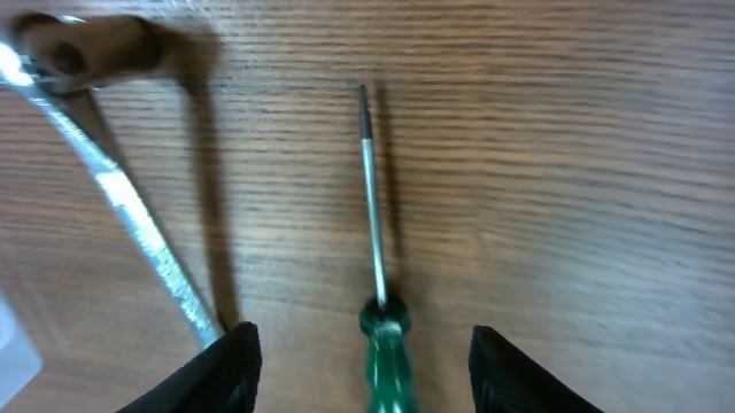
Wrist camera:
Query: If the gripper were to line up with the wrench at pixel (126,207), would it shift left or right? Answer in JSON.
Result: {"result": "left"}
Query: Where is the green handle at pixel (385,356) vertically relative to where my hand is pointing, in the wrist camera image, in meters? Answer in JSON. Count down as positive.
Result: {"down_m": 0.021}
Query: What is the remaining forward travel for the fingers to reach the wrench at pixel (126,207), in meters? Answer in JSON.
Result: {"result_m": 0.018}
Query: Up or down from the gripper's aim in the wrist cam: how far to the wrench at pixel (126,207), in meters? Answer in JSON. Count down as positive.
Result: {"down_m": -0.029}
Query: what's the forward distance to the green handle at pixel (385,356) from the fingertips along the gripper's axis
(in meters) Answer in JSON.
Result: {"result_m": 0.015}
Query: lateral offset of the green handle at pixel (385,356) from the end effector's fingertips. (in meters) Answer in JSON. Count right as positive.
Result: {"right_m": 0.007}
